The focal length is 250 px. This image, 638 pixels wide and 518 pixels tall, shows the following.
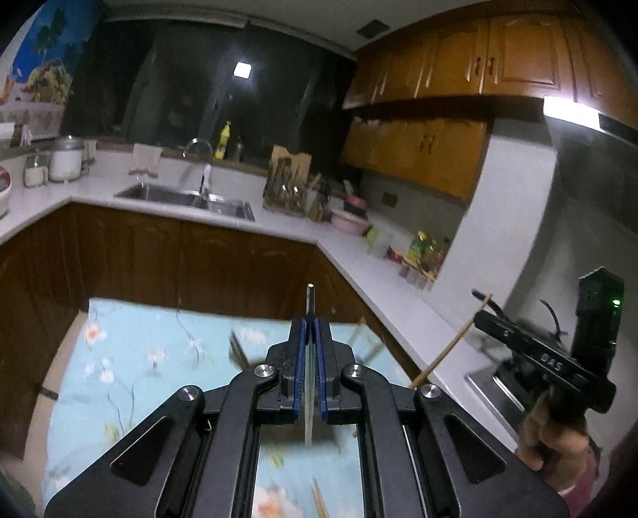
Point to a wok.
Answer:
(492, 343)

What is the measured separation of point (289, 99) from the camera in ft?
5.239

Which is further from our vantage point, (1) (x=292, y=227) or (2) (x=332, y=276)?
(1) (x=292, y=227)

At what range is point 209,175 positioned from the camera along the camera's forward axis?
4.646 feet

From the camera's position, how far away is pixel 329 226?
1730 millimetres

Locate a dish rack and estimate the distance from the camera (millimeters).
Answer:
(287, 187), 1541 millimeters

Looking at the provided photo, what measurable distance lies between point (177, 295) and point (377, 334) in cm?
108.2

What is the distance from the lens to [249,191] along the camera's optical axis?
164.3cm

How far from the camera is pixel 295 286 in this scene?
4.793ft

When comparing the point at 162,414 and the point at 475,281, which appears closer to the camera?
the point at 162,414

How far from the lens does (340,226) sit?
170.9 centimetres

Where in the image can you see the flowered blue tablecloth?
[139,358]

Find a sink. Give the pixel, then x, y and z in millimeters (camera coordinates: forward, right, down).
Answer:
[187,197], at (1365, -745, -403)

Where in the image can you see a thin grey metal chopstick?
(310, 296)

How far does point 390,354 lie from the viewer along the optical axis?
657mm

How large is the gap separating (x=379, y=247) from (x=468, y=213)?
58.0 cm

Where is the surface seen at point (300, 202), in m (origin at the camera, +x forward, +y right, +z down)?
(1.647, -0.044, -0.407)

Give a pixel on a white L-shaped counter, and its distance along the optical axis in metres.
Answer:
(351,255), 1.268 metres

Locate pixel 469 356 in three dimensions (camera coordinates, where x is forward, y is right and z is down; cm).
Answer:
(65.2, 54.6, 31.8)

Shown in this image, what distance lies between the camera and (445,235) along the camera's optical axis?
117.6 cm

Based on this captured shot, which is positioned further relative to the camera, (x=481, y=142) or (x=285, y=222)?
(x=285, y=222)

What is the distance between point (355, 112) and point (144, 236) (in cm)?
162.9

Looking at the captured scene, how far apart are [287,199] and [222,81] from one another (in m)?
1.076
